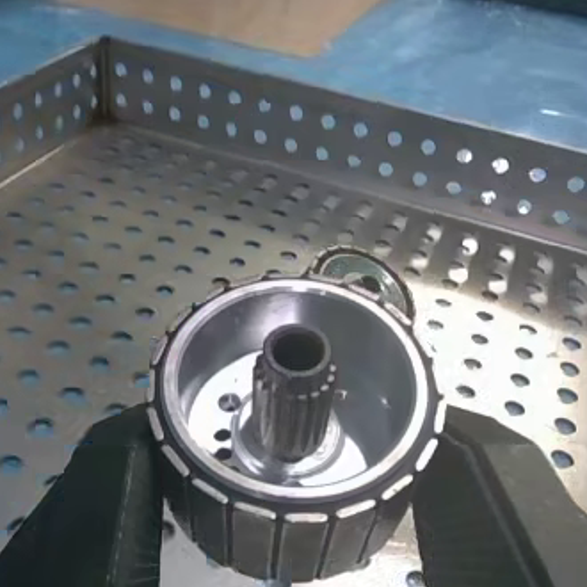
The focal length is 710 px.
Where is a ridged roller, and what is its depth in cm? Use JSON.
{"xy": [297, 420], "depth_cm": 8.5}
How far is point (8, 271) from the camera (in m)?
0.24
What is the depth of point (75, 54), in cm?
30.4
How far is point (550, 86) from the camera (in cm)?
41.7
